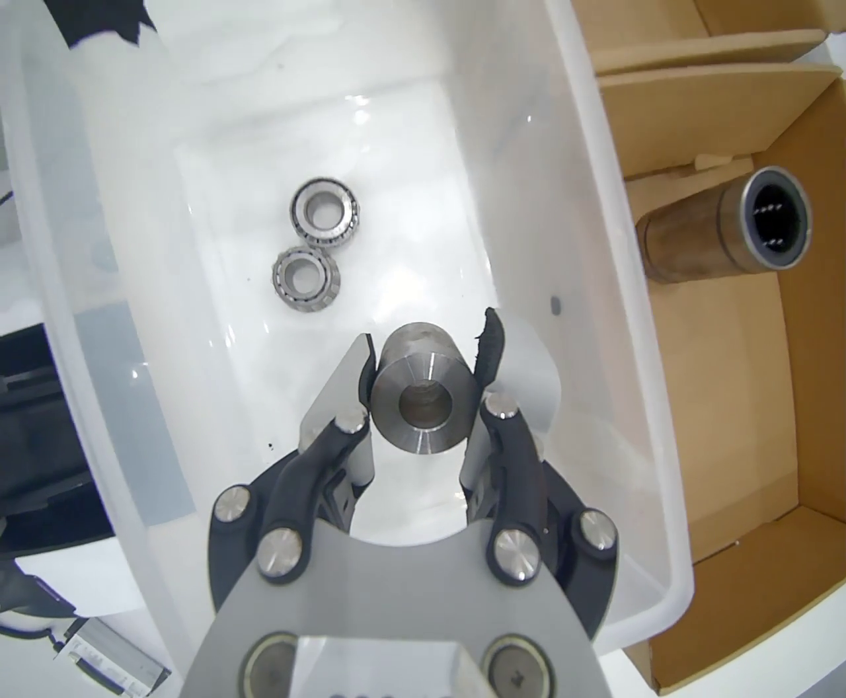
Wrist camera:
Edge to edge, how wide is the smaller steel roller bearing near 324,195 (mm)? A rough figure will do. 38
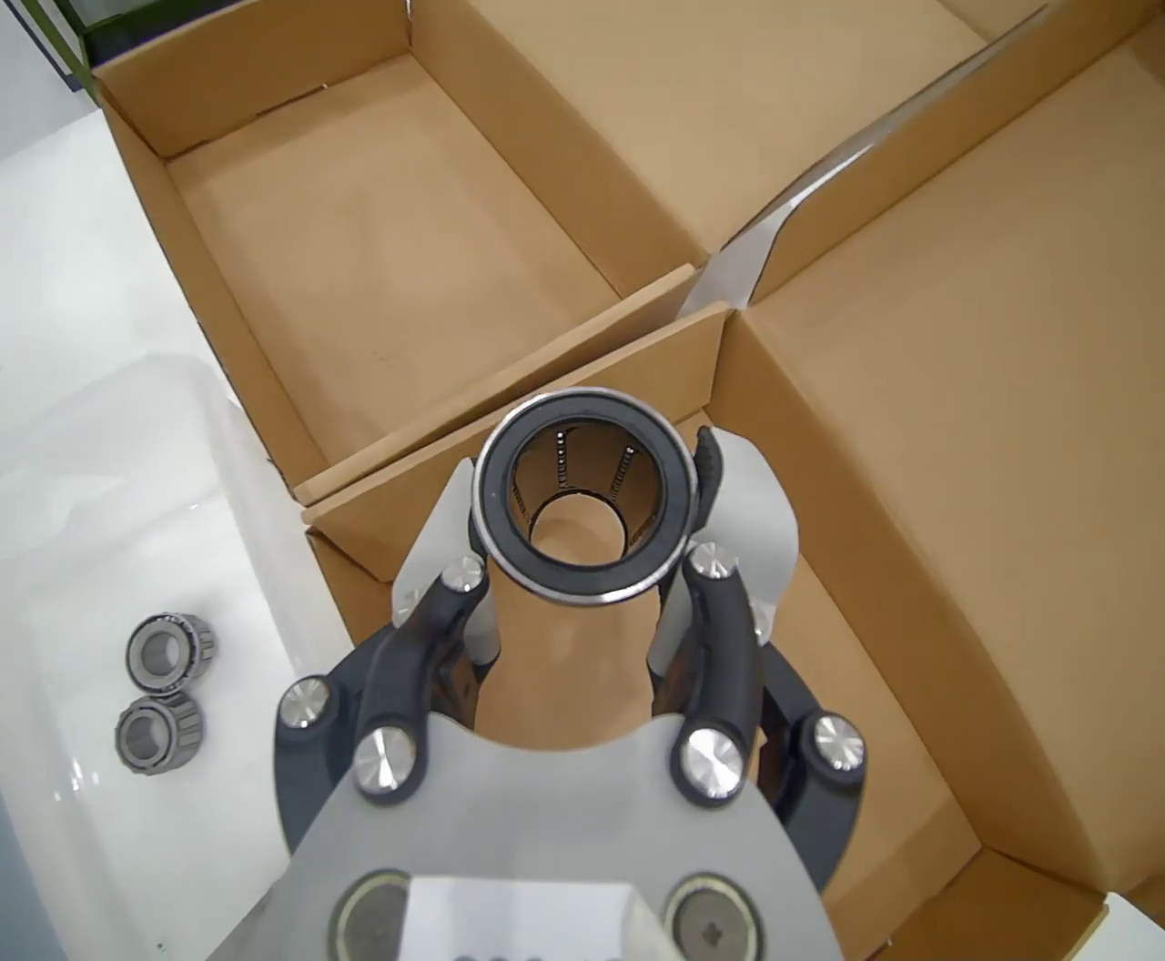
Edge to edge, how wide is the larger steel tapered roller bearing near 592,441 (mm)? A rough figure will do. 50
